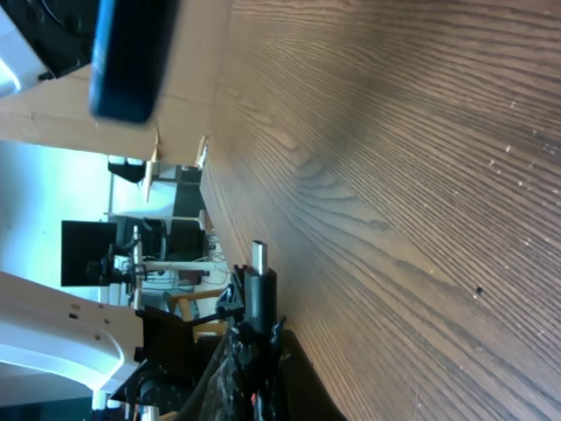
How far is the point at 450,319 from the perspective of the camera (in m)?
0.22

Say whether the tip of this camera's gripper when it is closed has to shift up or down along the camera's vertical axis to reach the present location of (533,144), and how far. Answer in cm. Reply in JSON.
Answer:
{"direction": "up", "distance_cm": 6.7}

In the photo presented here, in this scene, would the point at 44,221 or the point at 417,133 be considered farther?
the point at 44,221

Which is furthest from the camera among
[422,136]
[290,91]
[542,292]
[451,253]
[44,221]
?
[44,221]

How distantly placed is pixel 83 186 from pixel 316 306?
167.87 inches

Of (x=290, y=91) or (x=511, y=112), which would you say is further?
(x=290, y=91)

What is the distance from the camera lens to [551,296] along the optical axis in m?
0.17

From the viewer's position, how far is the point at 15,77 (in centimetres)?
18.4

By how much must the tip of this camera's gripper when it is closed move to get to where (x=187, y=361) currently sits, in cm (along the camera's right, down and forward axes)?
(-9.0, 11.6, 27.9)

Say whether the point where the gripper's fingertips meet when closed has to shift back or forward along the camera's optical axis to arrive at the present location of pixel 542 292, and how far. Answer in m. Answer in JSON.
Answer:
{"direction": "forward", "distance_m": 0.082}

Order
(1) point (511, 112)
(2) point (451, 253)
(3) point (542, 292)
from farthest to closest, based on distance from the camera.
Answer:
(2) point (451, 253), (1) point (511, 112), (3) point (542, 292)

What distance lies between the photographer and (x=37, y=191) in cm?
391.9

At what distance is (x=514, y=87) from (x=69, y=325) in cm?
35.2

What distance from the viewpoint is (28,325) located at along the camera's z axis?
284 millimetres

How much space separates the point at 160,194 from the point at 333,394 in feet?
13.34

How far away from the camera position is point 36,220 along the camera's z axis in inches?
157.10

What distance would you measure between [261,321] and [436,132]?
198 mm

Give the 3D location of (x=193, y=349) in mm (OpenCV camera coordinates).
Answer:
(-91, 145, 393)

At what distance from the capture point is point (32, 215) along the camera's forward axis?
13.013 feet

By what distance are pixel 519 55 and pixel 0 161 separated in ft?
15.21

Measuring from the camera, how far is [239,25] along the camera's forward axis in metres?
0.67

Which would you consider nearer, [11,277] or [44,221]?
[11,277]

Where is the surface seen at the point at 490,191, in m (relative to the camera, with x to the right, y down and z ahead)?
(0.113, -0.010, 0.205)

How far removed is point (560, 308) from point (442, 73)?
15.0cm

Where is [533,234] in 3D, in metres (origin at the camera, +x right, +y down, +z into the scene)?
(0.121, 0.011, 0.183)

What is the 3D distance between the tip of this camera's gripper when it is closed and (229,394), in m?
0.04

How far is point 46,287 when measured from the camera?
318 mm
